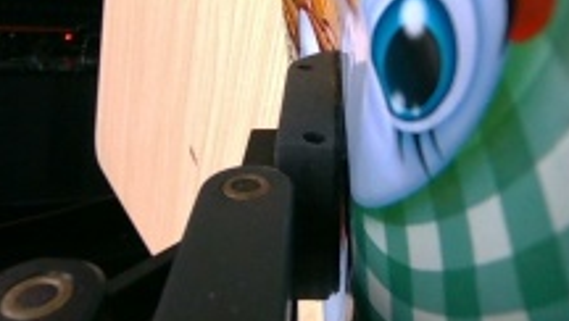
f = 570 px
Point <412, 59>: less than 13 centimeters from camera? Return JSON. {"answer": true}
how much deeper in the frame is point <93, 35> than point <225, 303>
(in centimetres) Return JSON. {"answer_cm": 191.7}
Which object, point <227, 32> or point <19, 182>, has more distance to the camera? Return JSON. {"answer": "point <19, 182>"}
Compute the norm of the vector from point <488, 272> to point <227, 32>. (in centimetres) Return JSON. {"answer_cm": 28.0}
Quick one: depth of point <488, 272>? (in centimetres) Return JSON. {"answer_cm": 6.1}
Depth reading at point <417, 298>? (in centimetres) Return JSON. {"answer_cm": 7.1}
